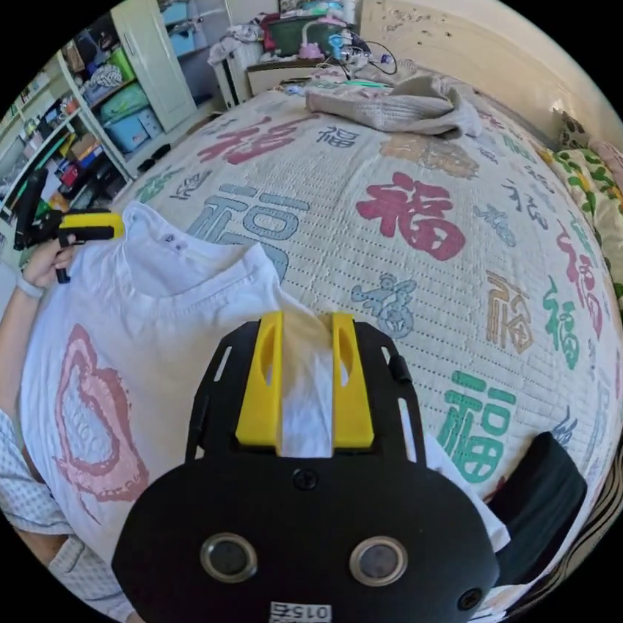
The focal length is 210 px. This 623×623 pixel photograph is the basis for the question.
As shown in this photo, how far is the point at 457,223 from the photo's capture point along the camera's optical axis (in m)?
0.178

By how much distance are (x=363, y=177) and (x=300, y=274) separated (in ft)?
0.481

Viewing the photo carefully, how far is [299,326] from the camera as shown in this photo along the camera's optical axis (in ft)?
0.492

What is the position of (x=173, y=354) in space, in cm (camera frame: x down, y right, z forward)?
(3.4, -11.3, 14.5)

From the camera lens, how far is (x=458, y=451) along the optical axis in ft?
0.356

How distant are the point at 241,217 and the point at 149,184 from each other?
0.270 meters

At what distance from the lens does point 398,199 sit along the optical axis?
0.192 m

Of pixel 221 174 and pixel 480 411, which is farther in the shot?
pixel 221 174

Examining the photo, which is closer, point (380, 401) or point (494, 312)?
point (380, 401)

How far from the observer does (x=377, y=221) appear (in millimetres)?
182

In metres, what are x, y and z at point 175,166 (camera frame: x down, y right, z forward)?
(-0.264, -0.242, 0.273)

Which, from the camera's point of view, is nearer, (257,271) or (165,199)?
(257,271)

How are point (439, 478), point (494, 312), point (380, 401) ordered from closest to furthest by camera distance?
1. point (439, 478)
2. point (380, 401)
3. point (494, 312)

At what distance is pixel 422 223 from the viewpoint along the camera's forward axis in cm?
18.0

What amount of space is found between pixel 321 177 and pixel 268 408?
23.6 cm

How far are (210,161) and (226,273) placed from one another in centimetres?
23.3

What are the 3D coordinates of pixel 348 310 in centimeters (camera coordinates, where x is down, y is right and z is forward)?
(-0.1, 2.7, 15.3)

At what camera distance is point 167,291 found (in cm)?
16.6

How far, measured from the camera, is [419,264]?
16.4cm

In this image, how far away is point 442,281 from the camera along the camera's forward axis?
6.15 inches

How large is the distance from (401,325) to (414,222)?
0.359 feet

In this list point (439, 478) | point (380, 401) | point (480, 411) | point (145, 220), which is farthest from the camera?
point (145, 220)

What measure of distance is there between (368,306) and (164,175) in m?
0.404
